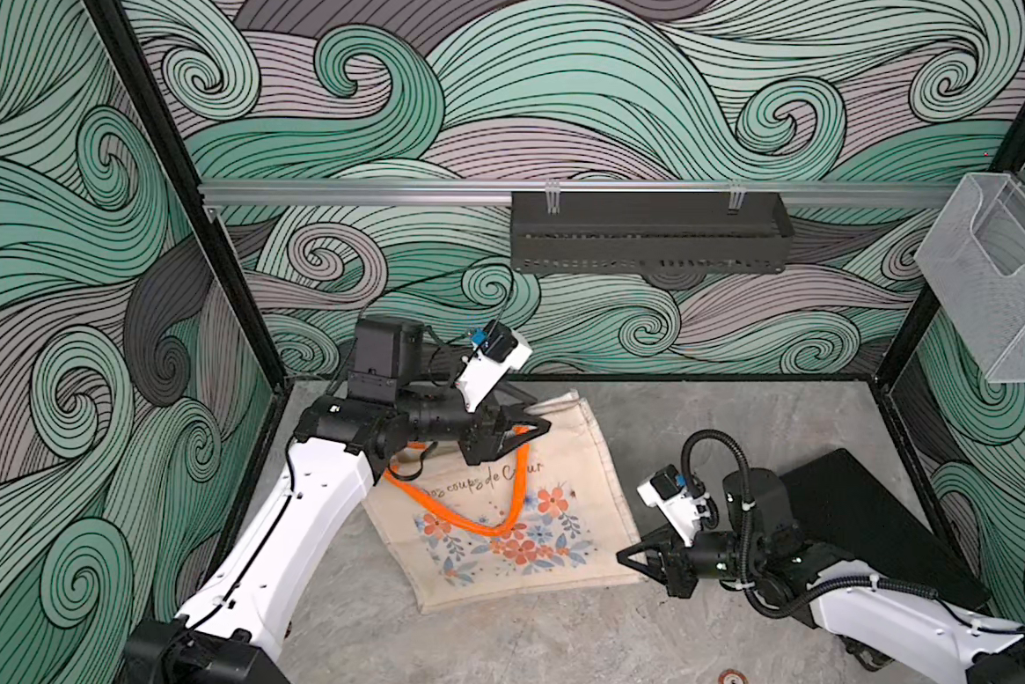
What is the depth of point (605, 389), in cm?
121.5
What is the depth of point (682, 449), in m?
0.710
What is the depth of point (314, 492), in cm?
51.2
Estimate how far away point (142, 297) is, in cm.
87.7
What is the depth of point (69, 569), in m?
0.747
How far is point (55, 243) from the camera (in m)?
0.725
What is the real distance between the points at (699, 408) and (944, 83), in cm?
60.0
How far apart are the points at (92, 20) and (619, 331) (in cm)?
87.1
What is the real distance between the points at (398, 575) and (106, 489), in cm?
38.6
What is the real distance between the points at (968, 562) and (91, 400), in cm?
128.7
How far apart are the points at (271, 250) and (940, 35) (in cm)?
102.5
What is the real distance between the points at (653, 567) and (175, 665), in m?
0.526
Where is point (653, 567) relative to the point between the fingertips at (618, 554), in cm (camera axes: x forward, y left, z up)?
-2.5, -4.2, -1.2
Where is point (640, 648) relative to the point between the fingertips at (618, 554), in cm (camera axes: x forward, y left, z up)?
7.1, -3.8, -14.6
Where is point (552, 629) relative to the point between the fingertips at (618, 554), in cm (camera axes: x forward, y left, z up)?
9.2, 8.4, -12.7
